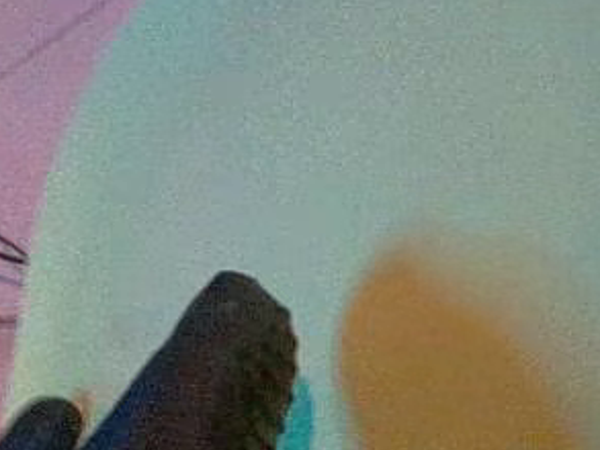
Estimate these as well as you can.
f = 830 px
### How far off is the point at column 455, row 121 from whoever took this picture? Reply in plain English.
The point at column 455, row 121 sits 0.116 metres from the camera.

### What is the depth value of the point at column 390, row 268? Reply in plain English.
Seen from the camera, the point at column 390, row 268 lies at a depth of 0.117 metres.

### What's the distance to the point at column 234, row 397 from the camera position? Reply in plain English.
The distance from the camera to the point at column 234, row 397 is 0.076 metres.

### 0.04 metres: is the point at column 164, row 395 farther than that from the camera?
Yes.

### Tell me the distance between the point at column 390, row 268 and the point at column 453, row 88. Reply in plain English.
The distance from the point at column 390, row 268 to the point at column 453, row 88 is 0.028 metres.

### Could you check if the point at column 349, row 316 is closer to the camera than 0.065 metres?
No.

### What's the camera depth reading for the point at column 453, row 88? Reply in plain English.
The range from the camera to the point at column 453, row 88 is 0.119 metres.

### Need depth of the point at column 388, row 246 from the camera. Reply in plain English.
In camera coordinates, the point at column 388, row 246 has a depth of 0.120 metres.

